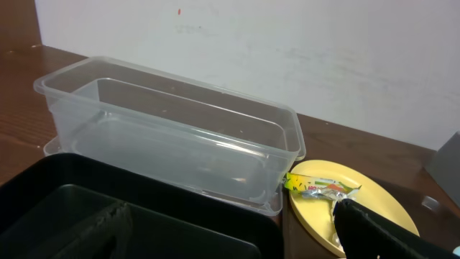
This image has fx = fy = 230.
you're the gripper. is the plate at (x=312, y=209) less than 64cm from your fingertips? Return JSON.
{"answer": true}

